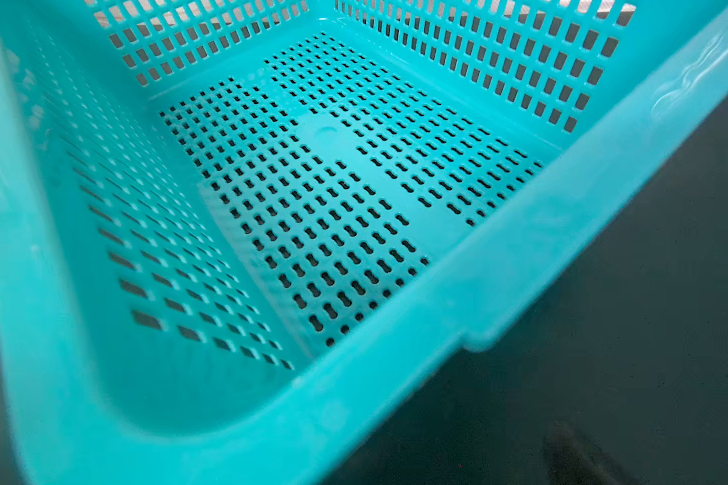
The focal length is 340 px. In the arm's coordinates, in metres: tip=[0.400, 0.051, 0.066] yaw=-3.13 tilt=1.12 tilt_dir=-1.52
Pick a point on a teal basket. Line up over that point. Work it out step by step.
Teal basket: pixel (303, 161)
Where the gripper would land: (375, 440)
Gap right in the picture ≈ -0.054 m
Gap up in the picture ≈ 0.170 m
Picture right, in the arm's axes = (cos(yaw), sin(yaw)) = (cos(-3.13), sin(-3.13)) = (-1.000, -0.012)
Picture up, in the arm's axes = (-sin(yaw), cos(yaw)) = (0.012, -1.000)
Move = gap right × picture right + gap up × picture up = -0.054 × (-1.000, -0.012) + 0.170 × (0.012, -1.000) = (0.056, -0.169) m
Target = tip + move = (0.400, 0.051) + (0.056, -0.169) = (0.456, -0.118) m
Distance to move = √(0.056² + (-0.169)²) = 0.178 m
Lined up before the move (within 0.02 m)? 0.178 ≥ 0.02, so no
